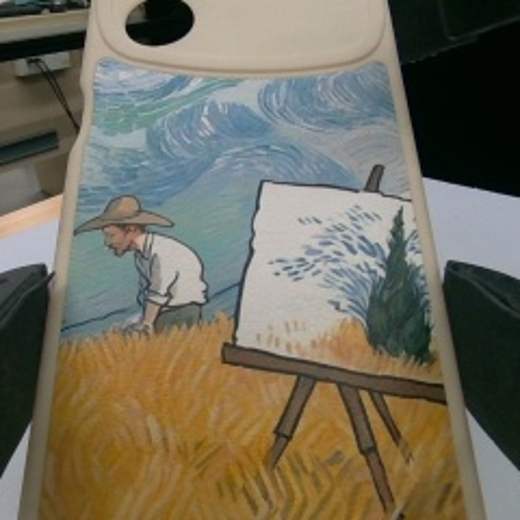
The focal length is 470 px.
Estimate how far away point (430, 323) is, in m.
0.081
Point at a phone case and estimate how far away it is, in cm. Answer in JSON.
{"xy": [250, 397], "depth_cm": 7.8}
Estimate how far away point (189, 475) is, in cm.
7.5
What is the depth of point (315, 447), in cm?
7.5
